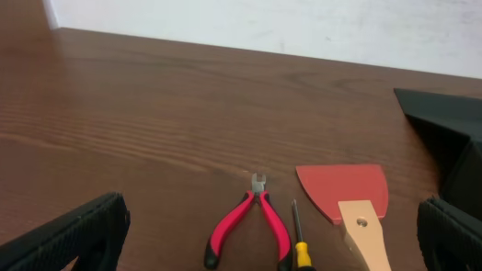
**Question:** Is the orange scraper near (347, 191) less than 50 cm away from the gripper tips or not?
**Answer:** yes

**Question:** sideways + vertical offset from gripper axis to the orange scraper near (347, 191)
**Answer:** right: 7.4 cm / down: 14.1 cm

